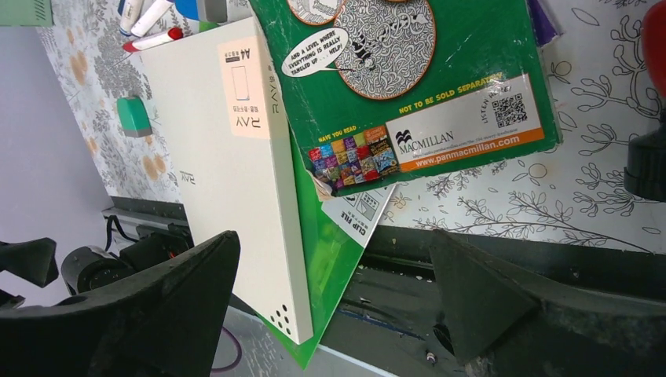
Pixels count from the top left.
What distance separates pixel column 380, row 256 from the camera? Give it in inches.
12.2 in
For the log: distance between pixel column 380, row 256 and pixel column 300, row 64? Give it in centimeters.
18.7 cm
